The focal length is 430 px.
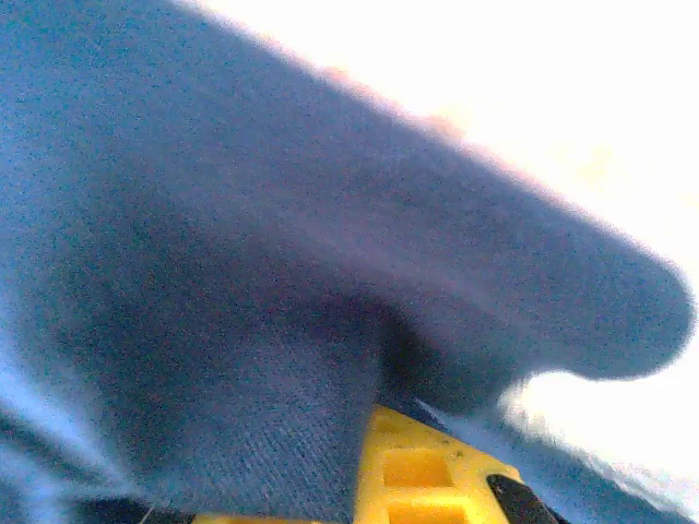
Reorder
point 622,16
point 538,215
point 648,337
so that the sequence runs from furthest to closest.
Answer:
point 622,16
point 538,215
point 648,337

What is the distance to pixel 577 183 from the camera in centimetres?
28.5

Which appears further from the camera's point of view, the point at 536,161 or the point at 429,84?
the point at 429,84

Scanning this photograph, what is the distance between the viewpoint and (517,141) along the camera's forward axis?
31.4cm

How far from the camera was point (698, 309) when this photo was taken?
0.23 metres

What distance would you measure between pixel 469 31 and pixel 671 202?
0.23 m

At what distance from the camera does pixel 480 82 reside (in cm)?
35.2

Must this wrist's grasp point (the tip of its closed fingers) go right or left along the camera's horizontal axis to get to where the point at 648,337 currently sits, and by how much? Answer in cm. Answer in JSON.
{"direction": "right", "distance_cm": 15.8}

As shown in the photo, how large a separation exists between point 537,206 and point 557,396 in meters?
0.12

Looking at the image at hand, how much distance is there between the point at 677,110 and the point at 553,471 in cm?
25.4

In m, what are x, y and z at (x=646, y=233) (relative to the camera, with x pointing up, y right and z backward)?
(0.020, 0.179, -0.257)

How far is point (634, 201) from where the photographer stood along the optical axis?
269 millimetres

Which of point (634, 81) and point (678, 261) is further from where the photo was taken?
point (634, 81)

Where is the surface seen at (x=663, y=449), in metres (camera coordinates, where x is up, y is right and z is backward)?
(-0.089, 0.153, -0.207)

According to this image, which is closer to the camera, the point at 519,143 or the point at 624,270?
the point at 624,270

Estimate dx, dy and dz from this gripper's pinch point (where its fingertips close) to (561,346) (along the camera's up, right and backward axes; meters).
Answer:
(-0.007, 0.112, -0.134)

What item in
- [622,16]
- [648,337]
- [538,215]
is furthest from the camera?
[622,16]

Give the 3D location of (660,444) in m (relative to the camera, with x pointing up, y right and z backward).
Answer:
(-0.087, 0.152, -0.208)

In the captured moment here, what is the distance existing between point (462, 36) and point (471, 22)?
0.76 inches

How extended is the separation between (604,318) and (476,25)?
0.29 metres

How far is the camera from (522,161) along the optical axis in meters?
0.30

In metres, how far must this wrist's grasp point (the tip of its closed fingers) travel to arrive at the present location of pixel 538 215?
0.22

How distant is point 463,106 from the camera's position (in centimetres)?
34.4

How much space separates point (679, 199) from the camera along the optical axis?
0.26 meters

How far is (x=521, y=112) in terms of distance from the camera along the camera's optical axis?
325 mm

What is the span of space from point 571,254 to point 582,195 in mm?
57

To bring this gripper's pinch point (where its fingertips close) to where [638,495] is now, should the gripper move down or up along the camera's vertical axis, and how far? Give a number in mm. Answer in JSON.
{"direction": "down", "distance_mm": 73}
